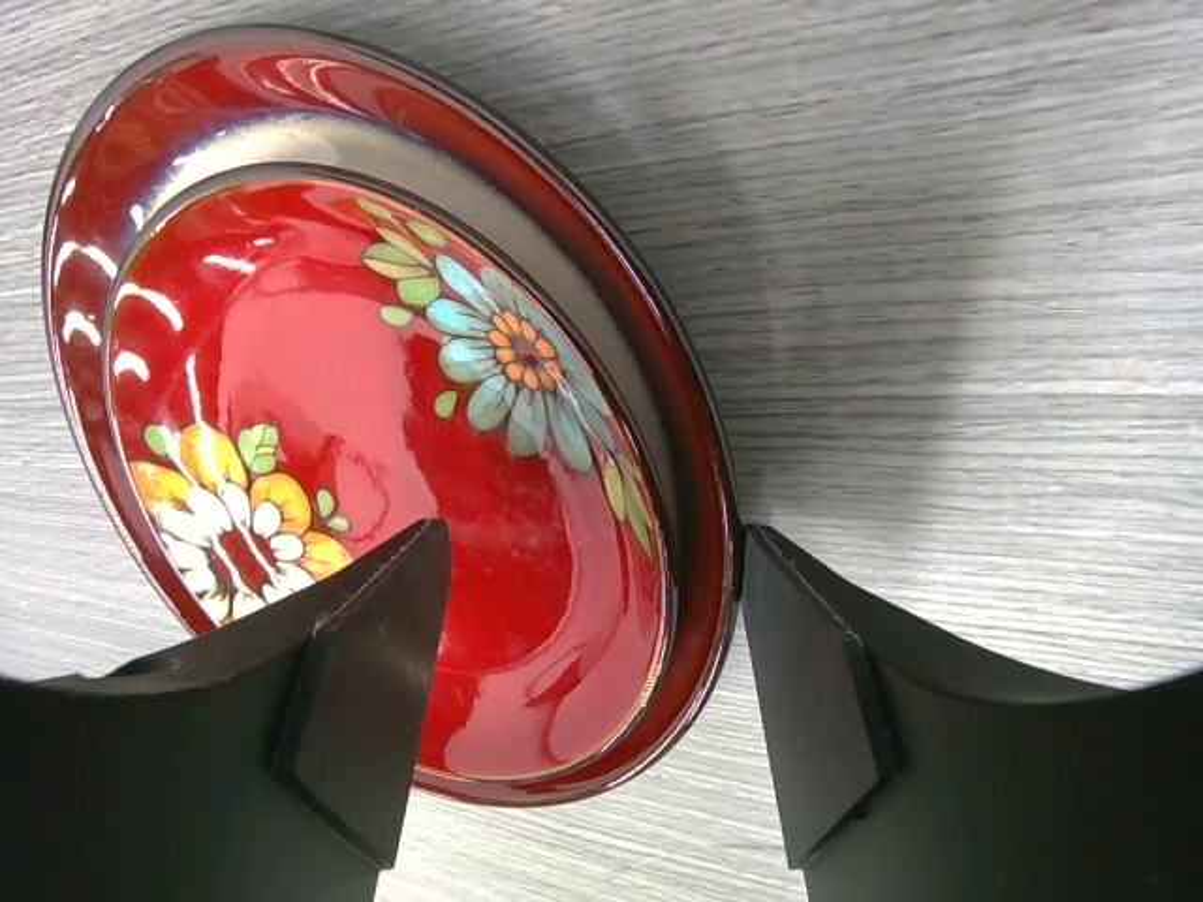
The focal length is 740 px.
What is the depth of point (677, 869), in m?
0.224
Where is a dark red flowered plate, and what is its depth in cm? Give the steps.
Position in the image: (344, 318)
Edges: (58, 176), (728, 637)
Span in pixels = √((728 - 58)² + (637 - 176)²) = 813 px
True span ≈ 18.6 cm
Distance from the camera = focal length · true span / span in pixels = 740 · 18.6 / 813 = 16.9 cm
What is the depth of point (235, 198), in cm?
15.4
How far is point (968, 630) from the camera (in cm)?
15.3
